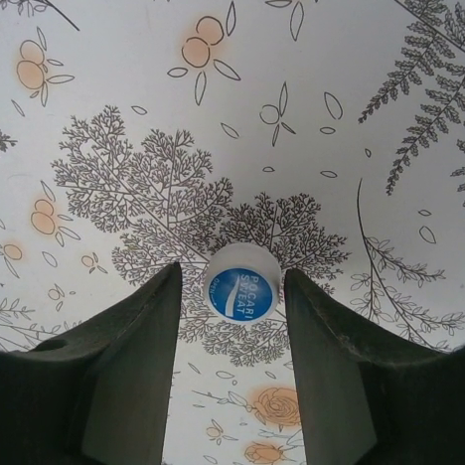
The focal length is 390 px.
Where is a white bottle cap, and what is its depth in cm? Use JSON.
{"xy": [242, 278], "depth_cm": 14.2}
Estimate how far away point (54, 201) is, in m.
0.160
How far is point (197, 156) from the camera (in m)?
0.143
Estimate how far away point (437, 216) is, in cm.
14.0
